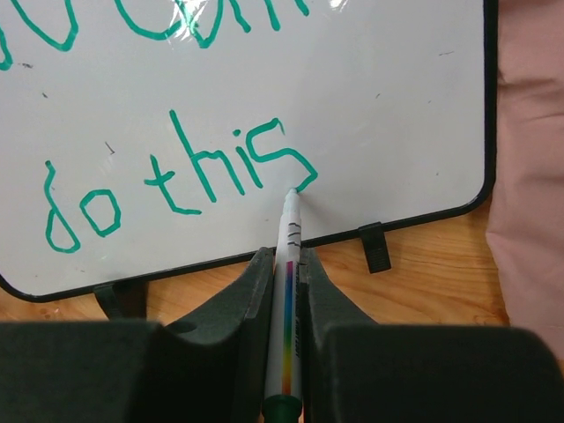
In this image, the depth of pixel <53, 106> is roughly 184 millimeters.
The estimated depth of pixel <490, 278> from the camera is 217 millimeters.
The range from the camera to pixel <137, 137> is 191 millimeters.
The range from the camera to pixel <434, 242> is 232 millimeters.
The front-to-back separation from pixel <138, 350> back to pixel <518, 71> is 134 millimeters.
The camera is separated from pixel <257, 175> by 199 millimeters.
